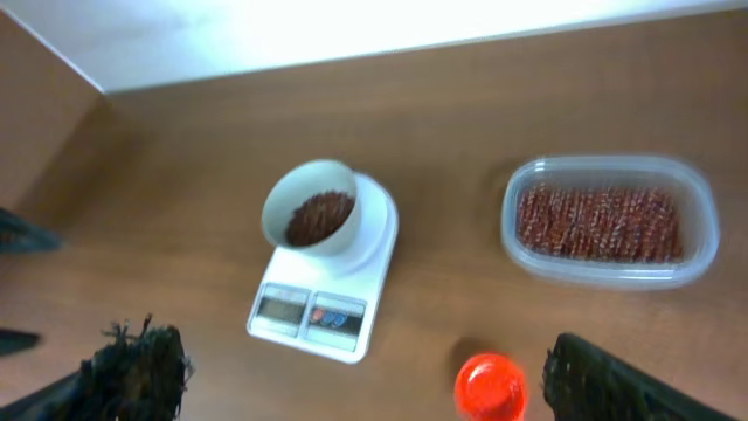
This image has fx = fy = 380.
Side of the orange scoop with respect to the end effector: left or right?
Right, no doubt.
sideways offset the bowl at <323, 176> vs gripper
Measure in cm. Roughly is fine.
Estimate: 6 cm to the left.
In the tool frame, what's the up-or-down component of the offset to the orange scoop from the tool axis? Measure in cm. Roughly is fine.
Approximately 21 cm down.
Say whether the scale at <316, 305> is less than 16 cm from the pincer tips. Yes or no?
No
